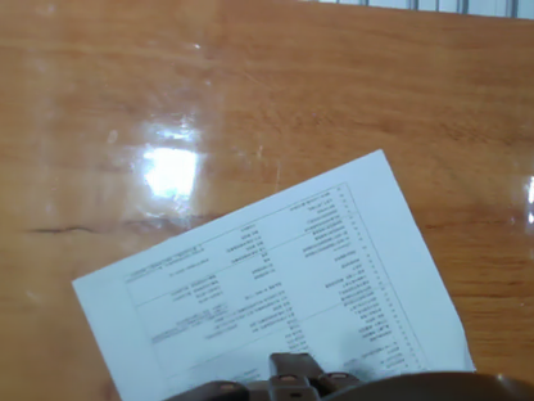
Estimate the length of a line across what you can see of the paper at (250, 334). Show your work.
True size ≈ 29.6 cm
Endpoints: (119, 390), (431, 257)
Apparent size = √((431 − 119)² + (390 − 257)²) = 339 px
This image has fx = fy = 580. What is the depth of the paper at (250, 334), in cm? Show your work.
Distance from the camera = focal length × true size ÷ apparent size = 580 × 29.6 ÷ 339 = 50.6 cm
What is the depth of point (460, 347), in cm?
51.1
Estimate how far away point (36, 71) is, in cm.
51.0
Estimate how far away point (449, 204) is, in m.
0.514
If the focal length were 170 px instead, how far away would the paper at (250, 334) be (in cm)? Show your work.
Distance from the camera = focal length × true size ÷ apparent size = 170 × 29.6 ÷ 339 = 14.8 cm
